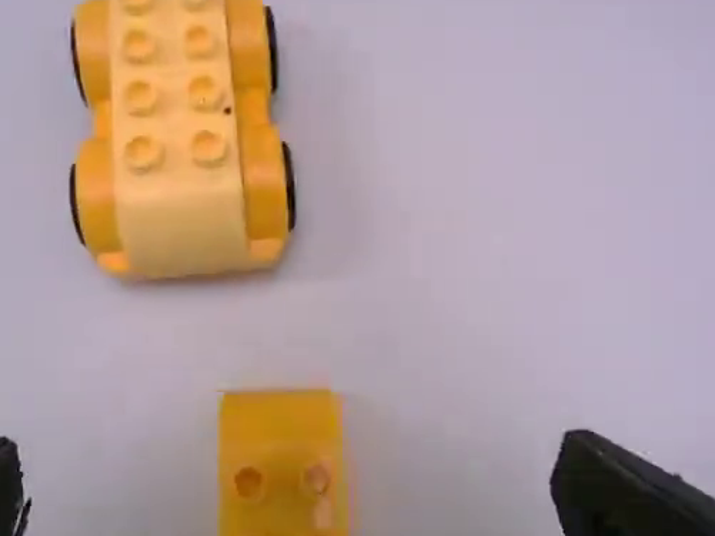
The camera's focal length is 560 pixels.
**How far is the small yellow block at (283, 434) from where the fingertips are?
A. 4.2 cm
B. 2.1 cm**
A

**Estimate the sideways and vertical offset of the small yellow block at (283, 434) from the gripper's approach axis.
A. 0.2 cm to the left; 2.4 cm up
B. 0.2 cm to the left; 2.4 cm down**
B

